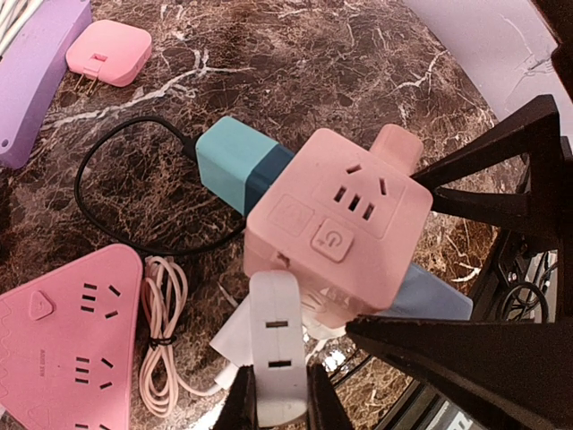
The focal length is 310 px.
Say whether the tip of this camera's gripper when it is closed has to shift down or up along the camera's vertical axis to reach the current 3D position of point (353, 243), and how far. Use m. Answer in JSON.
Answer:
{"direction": "up", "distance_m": 0.045}

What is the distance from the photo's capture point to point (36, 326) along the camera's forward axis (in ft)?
0.401

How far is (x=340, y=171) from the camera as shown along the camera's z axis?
0.116m

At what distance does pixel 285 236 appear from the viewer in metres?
0.102

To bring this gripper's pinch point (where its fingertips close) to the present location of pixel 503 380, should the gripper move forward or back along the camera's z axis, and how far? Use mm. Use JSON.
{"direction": "back", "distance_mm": 49}

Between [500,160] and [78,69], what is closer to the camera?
[500,160]

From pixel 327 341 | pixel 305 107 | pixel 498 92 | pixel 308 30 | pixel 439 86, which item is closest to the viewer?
pixel 327 341

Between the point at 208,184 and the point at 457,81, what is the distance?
1.398ft

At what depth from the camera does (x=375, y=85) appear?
0.304 meters

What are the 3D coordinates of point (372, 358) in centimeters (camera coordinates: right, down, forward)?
(7.7, 11.6, 22.5)

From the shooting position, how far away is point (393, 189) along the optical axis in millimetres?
116

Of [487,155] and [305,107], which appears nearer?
[487,155]

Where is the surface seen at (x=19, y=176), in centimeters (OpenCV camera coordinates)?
(-18.8, -2.8, 16.7)

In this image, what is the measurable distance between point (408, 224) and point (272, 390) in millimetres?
75

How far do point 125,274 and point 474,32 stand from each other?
0.603 m

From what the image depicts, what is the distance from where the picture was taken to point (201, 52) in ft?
0.791

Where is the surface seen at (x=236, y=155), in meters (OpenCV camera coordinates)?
(-0.018, -0.026, 0.132)

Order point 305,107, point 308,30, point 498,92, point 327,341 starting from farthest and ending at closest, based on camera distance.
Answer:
1. point 498,92
2. point 308,30
3. point 305,107
4. point 327,341

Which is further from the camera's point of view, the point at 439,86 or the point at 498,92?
the point at 498,92

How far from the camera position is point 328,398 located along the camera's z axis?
7.1 centimetres

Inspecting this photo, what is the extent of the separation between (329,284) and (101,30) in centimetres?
26.2

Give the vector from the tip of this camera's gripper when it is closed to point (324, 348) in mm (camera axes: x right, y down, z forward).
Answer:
(32, 45, 122)

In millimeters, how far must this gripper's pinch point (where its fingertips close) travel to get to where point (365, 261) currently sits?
48

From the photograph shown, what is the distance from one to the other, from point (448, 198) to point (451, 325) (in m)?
0.082

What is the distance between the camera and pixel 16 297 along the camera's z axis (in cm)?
12.0

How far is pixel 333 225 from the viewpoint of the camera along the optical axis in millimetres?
104

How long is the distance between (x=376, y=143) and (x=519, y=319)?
35.9cm
